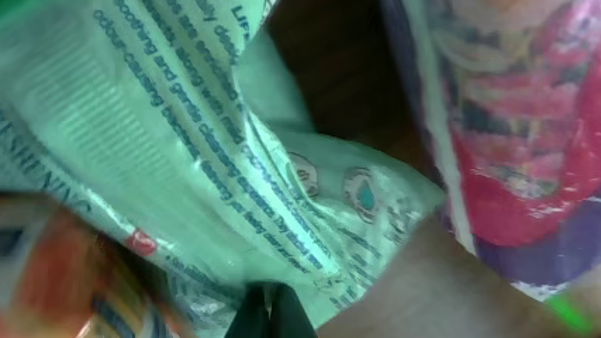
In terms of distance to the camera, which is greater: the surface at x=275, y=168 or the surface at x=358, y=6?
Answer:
the surface at x=358, y=6
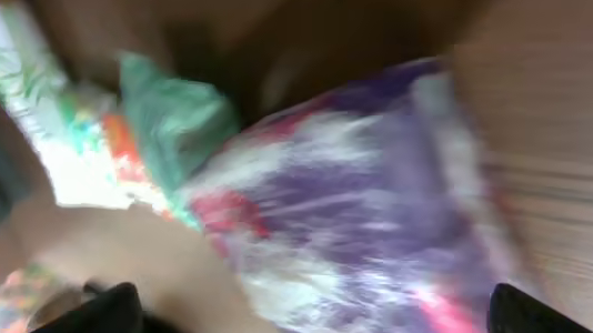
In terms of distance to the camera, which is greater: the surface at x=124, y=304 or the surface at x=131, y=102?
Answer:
the surface at x=131, y=102
